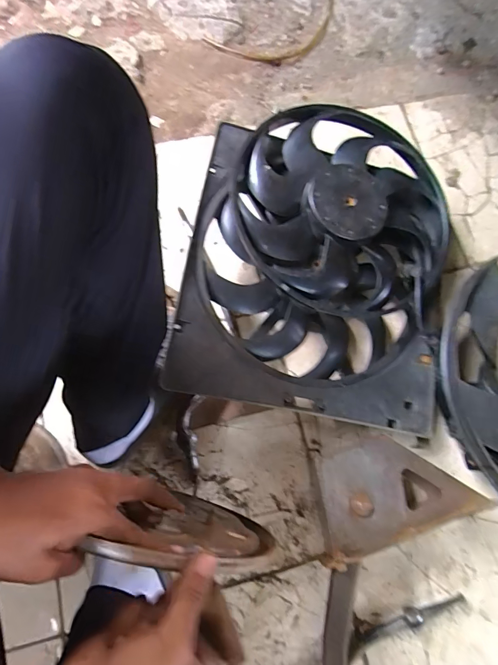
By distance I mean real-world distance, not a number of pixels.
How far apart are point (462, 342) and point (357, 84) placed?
0.547 meters

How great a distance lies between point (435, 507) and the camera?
513 mm

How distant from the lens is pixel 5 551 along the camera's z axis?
25.3 centimetres

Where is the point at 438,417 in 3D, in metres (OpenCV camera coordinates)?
(0.301, 0.135, 0.597)

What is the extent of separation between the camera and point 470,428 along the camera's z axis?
51.8cm

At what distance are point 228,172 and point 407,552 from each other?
25.53 inches

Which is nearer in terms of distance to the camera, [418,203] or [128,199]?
[128,199]

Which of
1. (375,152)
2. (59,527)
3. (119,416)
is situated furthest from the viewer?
(375,152)

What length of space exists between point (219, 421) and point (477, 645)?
481 millimetres

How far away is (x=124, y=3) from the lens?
2.673ft

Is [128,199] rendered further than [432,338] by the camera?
No

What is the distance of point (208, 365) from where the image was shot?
1.734ft

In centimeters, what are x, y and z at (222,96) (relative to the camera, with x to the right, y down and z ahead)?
(-5.5, -48.3, 76.7)

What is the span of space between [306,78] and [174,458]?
0.783m

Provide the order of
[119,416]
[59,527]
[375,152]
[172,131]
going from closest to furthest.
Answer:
[59,527], [119,416], [375,152], [172,131]

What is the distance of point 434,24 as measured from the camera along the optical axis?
28.74 inches

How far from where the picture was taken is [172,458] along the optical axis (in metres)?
0.597

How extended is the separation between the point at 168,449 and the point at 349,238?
43.8 centimetres

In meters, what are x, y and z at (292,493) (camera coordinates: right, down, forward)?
(0.068, 0.253, 0.587)

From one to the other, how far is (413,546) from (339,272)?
16.87 inches

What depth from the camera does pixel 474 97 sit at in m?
0.732

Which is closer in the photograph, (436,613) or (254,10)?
(436,613)

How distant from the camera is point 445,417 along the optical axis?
22.72 inches
